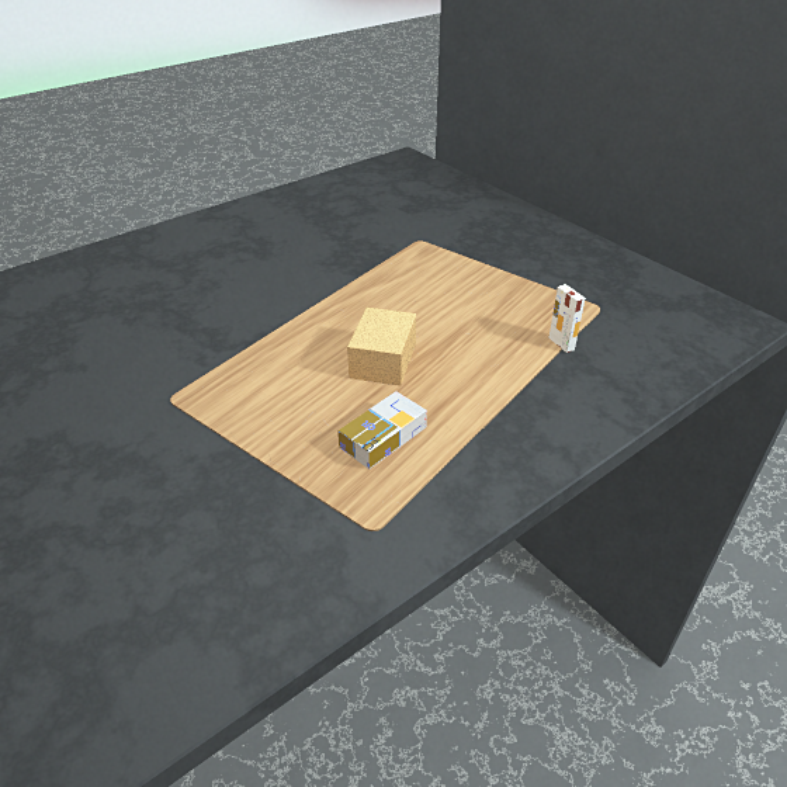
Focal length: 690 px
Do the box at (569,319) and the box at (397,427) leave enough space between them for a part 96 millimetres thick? yes
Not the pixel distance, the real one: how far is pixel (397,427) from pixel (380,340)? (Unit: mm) ~118 millimetres
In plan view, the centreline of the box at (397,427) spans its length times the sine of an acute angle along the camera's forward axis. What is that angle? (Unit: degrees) ~46°
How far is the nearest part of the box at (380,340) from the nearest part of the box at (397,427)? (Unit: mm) ~37 millimetres
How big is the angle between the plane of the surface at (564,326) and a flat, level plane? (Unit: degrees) ~89°
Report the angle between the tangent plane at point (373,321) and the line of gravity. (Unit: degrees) ~90°
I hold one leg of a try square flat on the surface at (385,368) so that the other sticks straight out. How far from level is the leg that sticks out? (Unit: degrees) ~0°
